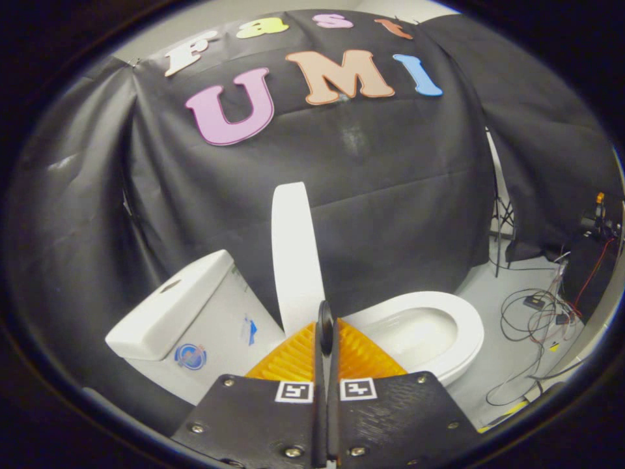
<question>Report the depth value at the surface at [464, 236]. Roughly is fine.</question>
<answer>31 inches</answer>
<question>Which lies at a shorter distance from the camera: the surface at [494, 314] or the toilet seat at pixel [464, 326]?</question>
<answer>The toilet seat at pixel [464, 326]</answer>
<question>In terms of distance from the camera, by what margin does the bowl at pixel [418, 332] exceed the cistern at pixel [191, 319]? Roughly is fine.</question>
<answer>9 inches</answer>
